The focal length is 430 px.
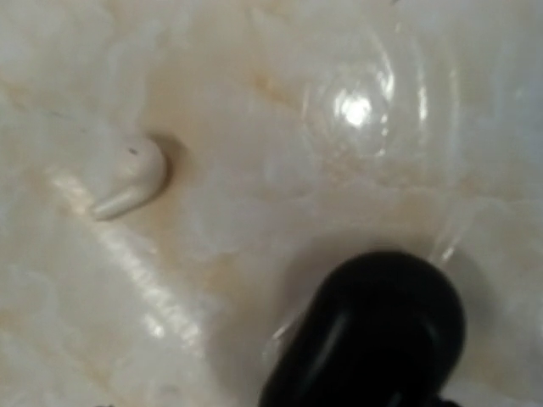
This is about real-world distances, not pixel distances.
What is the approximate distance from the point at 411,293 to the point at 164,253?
2.79 inches

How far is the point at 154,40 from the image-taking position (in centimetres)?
12.8

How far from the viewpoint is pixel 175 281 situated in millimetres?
125

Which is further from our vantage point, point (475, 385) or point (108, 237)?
point (108, 237)

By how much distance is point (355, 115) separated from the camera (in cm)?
11.7

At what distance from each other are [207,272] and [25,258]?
0.07 metres

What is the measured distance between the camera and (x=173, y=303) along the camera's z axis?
0.12 meters

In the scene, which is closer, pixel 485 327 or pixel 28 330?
pixel 485 327

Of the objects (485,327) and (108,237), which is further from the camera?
(108,237)

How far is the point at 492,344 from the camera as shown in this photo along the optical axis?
0.356 feet

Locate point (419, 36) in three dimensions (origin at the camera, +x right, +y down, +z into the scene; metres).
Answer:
(0.043, -0.047, 0.114)

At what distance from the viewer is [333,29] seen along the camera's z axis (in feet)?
0.39

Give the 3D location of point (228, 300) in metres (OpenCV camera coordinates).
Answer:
(-0.011, 0.028, 0.122)

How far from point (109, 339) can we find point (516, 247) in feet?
0.41

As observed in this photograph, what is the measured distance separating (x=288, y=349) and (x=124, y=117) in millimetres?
84

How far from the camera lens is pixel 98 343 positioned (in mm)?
130

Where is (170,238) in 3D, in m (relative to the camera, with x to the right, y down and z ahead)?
(-0.029, 0.010, 0.126)

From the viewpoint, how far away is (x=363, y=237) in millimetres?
116

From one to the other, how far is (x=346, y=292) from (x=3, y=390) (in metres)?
0.13

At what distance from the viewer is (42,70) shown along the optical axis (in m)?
0.14

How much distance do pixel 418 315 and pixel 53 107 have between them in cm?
12.8
